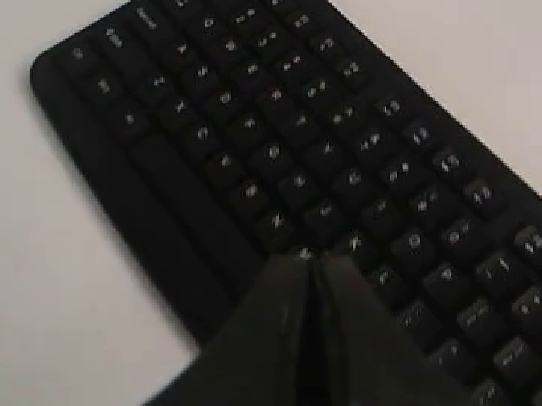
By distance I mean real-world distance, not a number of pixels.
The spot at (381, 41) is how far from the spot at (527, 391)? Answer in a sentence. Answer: The spot at (381, 41) lies at a distance from the spot at (527, 391) of about 18.1 centimeters.
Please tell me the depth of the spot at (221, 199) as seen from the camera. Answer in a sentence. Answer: Along the camera's viewing axis, the spot at (221, 199) is 32.2 centimeters out.
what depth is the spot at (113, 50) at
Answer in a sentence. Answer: The distance from the camera to the spot at (113, 50) comes out to 36.1 centimeters.
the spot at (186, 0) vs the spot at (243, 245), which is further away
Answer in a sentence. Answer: When the spot at (186, 0) and the spot at (243, 245) are compared by camera distance, the farther is the spot at (186, 0).
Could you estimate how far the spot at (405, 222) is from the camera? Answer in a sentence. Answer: The spot at (405, 222) has a depth from the camera of 30.6 centimeters.
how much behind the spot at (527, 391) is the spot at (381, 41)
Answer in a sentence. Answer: Seen from the camera, the spot at (381, 41) lies further off than the spot at (527, 391) by about 9.6 centimeters.
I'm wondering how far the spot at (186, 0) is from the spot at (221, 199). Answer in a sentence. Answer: Between the spot at (221, 199) and the spot at (186, 0), the distance is 11.3 centimeters.
